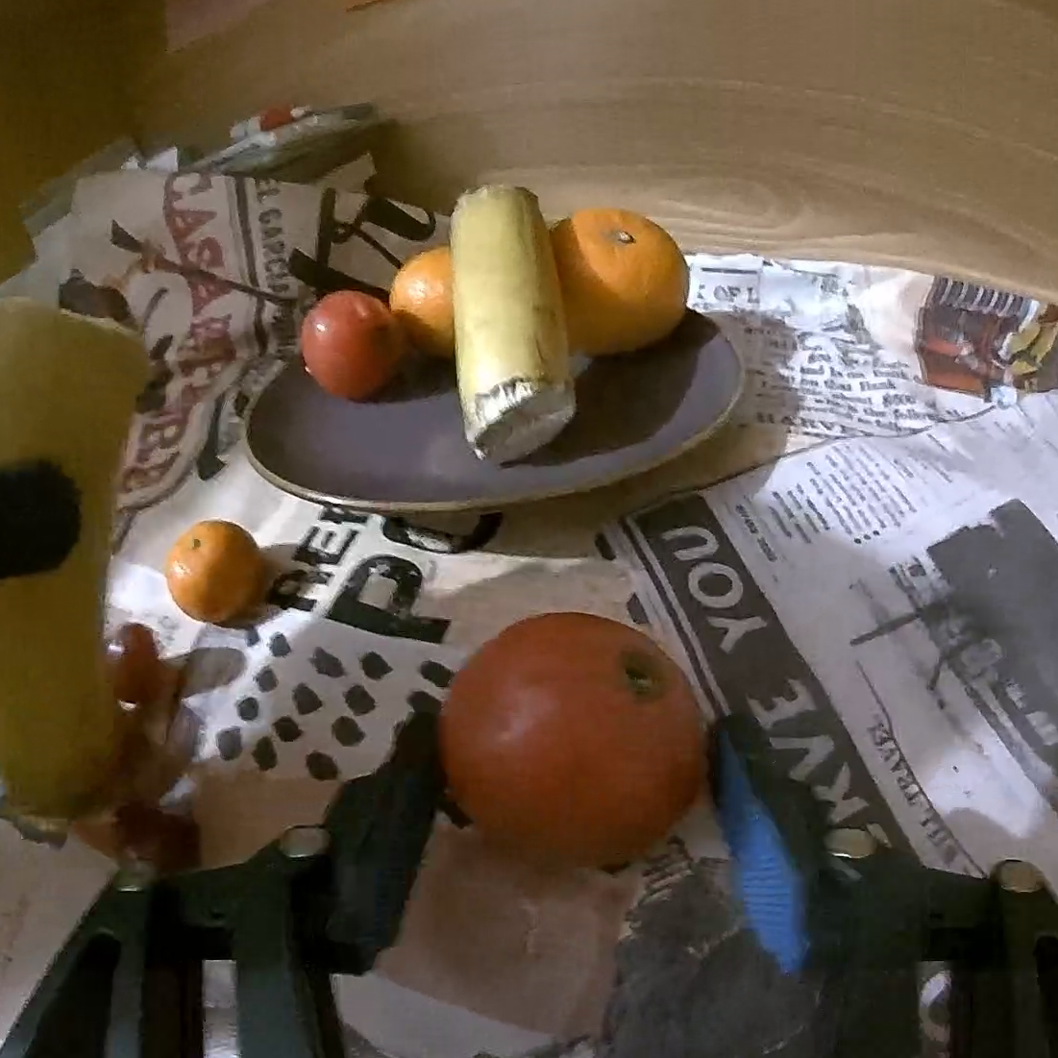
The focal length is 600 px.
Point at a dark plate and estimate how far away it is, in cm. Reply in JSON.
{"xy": [395, 452], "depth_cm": 20.1}
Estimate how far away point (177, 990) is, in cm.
5.1
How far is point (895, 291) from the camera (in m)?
0.26
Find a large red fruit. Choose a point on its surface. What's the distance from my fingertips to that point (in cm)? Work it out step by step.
Where the fingertips would meet: pixel (578, 748), depth ≈ 12.9 cm
Large red fruit: pixel (571, 725), depth ≈ 9.3 cm
Forward = object depth - fingertip depth = 9.3 - 12.9 = -3.6 cm
Right of the fingertips ≈ -0.1 cm
Down from the fingertips ≈ -1.4 cm
Straight-line distance = sqrt(forward^2 + right^2 + down^2) = sqrt((-3.6)^2 + (-0.1)^2 + (-1.4)^2) = 3.9 cm
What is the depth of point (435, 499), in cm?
17.3
